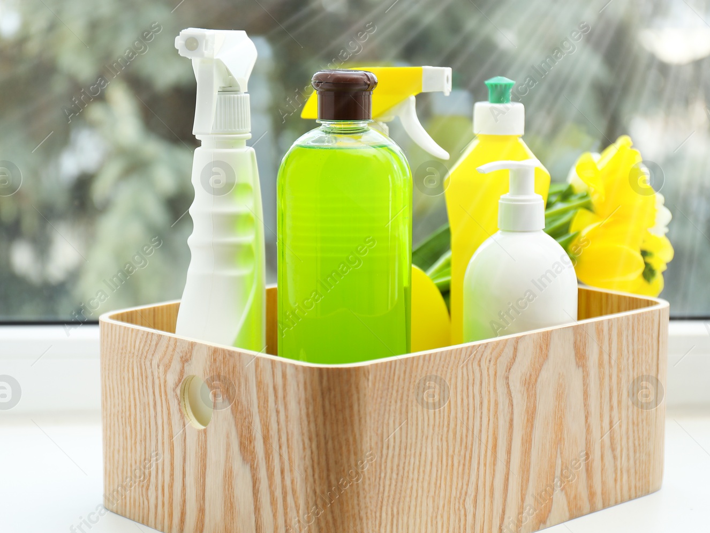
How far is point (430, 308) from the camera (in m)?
1.780
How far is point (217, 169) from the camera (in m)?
1.686
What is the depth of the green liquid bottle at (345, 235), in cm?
166.7
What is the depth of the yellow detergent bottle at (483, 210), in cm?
178.0
